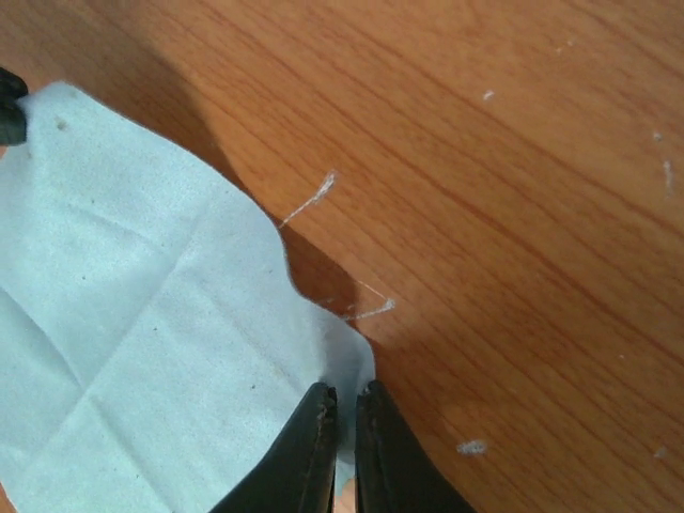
The spot at column 17, row 41 and the spot at column 217, row 186: distance?
A: 10 centimeters B: 15 centimeters
A
What depth would a depth sensor at the camera report for the spot at column 615, row 57?
A: 8 centimeters B: 25 centimeters C: 44 centimeters D: 14 centimeters
A
Range to the spot at column 539, row 345?
A: 13 centimeters B: 31 centimeters C: 20 centimeters D: 9 centimeters
D
